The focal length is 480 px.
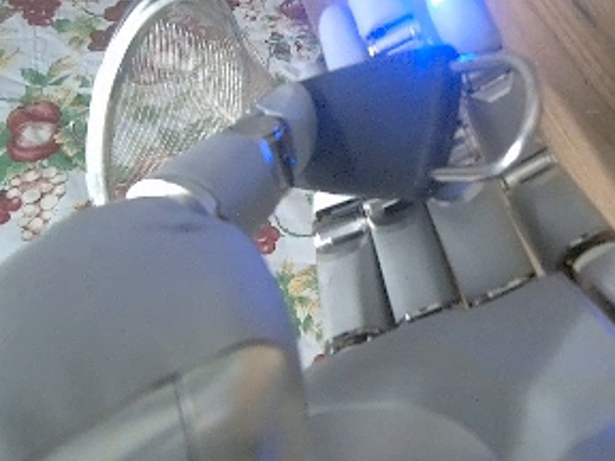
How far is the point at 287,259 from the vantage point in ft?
1.938

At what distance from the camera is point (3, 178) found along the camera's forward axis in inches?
25.46

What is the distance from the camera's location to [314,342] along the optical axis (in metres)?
0.541

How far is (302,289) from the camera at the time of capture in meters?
0.572

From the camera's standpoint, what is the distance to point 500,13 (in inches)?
11.11

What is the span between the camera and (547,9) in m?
0.240

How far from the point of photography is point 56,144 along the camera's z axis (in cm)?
67.2

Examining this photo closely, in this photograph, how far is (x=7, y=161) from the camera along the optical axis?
0.660 metres

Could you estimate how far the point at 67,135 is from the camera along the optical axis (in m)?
0.679
